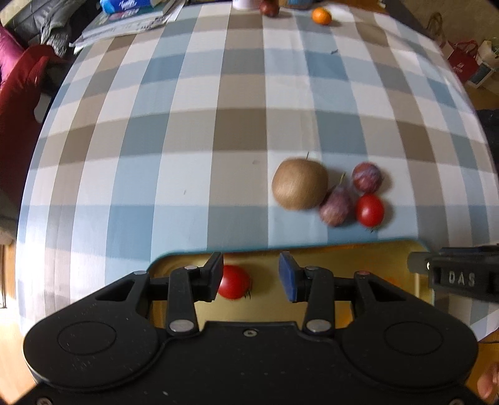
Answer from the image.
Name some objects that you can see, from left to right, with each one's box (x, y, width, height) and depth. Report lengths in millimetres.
1. magazine: [70, 0, 115, 54], 344 mm
2. yellow tray: [150, 240, 283, 88], 223 mm
3. red tomato: [218, 265, 33, 35], 202 mm
4. brown round fruit: [259, 0, 21, 17], 317 mm
5. brown round fruit: [272, 158, 56, 52], 209 mm
6. orange fruit: [312, 7, 20, 18], 315 mm
7. purple fig: [319, 174, 35, 53], 218 mm
8. purple fig: [352, 162, 31, 31], 225 mm
9. red tomato: [356, 194, 29, 34], 219 mm

